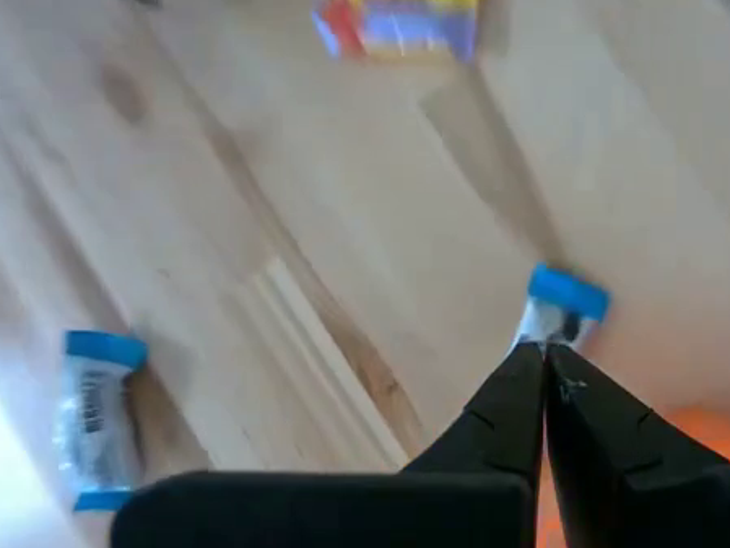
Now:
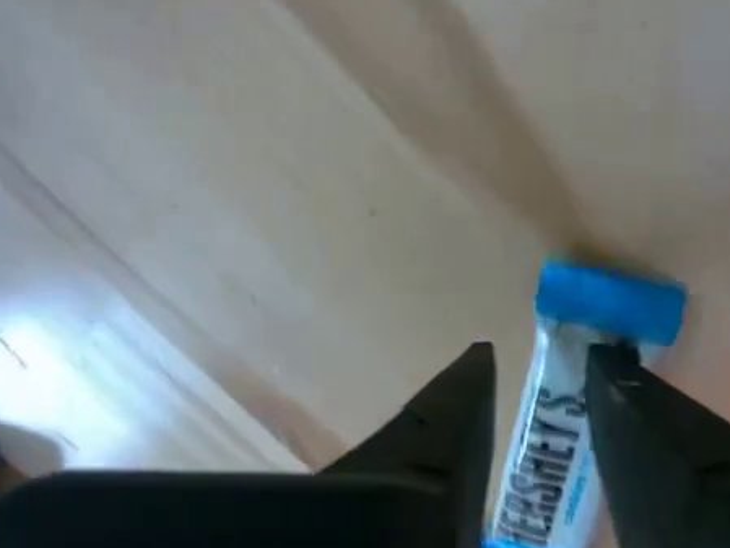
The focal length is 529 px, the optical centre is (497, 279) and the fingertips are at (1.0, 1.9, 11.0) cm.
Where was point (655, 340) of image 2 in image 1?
[592, 317]
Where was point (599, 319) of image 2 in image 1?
[563, 303]
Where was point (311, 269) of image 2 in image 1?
[404, 257]
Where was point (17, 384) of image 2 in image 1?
[180, 308]
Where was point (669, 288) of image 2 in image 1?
[602, 292]
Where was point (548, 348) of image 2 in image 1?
[532, 311]
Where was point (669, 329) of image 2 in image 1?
[600, 312]
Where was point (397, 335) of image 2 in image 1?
[447, 305]
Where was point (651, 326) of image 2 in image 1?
[590, 309]
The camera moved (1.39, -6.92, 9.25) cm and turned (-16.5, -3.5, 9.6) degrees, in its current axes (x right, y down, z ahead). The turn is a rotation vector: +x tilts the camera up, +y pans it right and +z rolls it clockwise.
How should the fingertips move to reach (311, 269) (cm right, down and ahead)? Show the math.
Same point in image 1: (404, 257)
Lens distortion: small
Without the rotation = (404, 257) rotated by (16.5, 3.5, -9.6) degrees = (418, 114)
Parallax in y = 114 - 269 = -155 px
Pixels from centre = 114 - 279 = -165 px
Depth = (focal length * move down - pixels from centre * move ahead) / parallax = (529 * (-6.92) - (-165) * 9.25) / (-155) = (-3660.68 - (-1526.25)) / (-155) = -2134.43 / (-155) = 13.8 cm
Right of the camera = (x - centre x) * depth / focal length = (311 - 497) * 13.8 / 529 = -4.9 cm
Down from the camera = (y - centre y) * depth / focal length = (269 - 279) * 13.8 / 529 = -0.3 cm
From the fingertips = (right, down, depth) - fingertips = (-4.9, -0.3, 13.8) - (1.0, 1.9, 11.0) = (-5.9, -2.2, 2.8) cm
Would the fingertips close on that exact spot? no
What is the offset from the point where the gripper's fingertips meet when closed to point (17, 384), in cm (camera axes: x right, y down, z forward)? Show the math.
Same point in image 1: (180, 308)
Lens distortion: small
Without the rotation = (180, 308) rotated by (16.5, 3.5, -9.6) degrees = (215, 205)
Parallax in x = 215 - 17 = 198 px
Pixels from centre = 215 - 497 = -282 px
Depth = (focal length * move right - pixels from centre * move ahead) / parallax = (529 * 1.39 - (-282) * 9.25) / 198 = (735.31 - (-2608.5)) / 198 = 3343.81 / 198 = 16.9 cm
Right of the camera ≈ -15.6 cm
Down from the camera ≈ 3.4 cm
From the fingertips = (right, down, depth) - fingertips = (-15.6, 3.4, 16.9) - (1.0, 1.9, 11.0) = (-16.6, 1.5, 5.9) cm
Would the fingertips close on that exact spot? no
